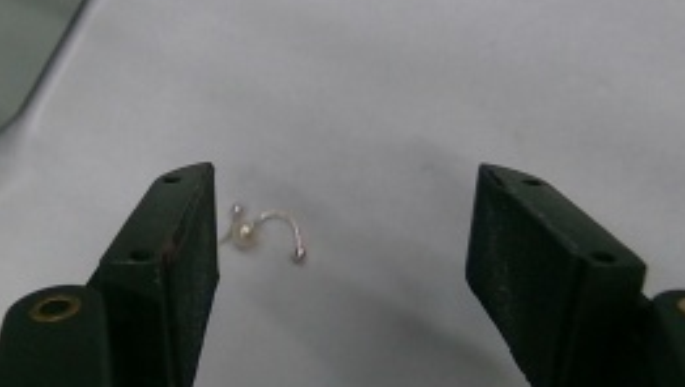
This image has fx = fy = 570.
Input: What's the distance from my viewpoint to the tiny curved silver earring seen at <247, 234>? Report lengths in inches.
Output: 4.9 in
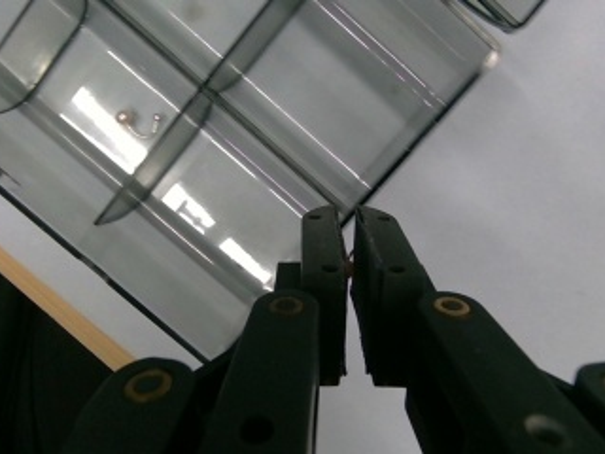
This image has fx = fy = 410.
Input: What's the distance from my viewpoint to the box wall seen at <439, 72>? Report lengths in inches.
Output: 5.8 in
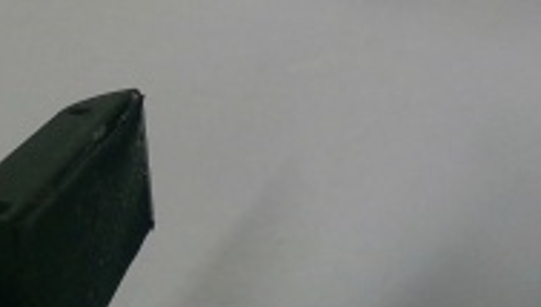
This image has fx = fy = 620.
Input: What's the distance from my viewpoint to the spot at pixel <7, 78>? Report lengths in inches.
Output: 9.0 in
